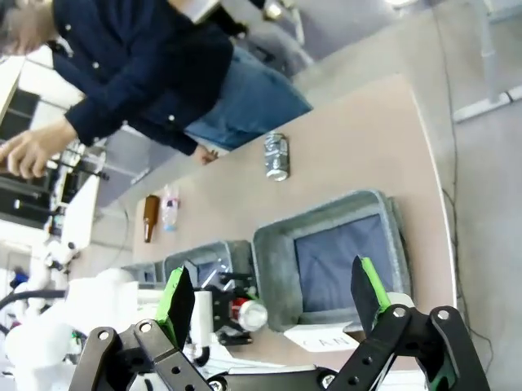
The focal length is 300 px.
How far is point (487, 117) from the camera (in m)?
1.08
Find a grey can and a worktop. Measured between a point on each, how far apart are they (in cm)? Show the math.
Grey can: at (278, 155), depth ≈ 71.3 cm
Worktop: at (367, 138), depth ≈ 59.7 cm
Gap in the image plane ≈ 18.5 cm
Depth gap = 71.3 - 59.7 = 11.6 cm
Total distance = √(gap in the image plane² + depth gap²) = √(18.5² + 11.6²) = 21.8 cm
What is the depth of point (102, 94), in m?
0.58
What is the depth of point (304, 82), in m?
1.95
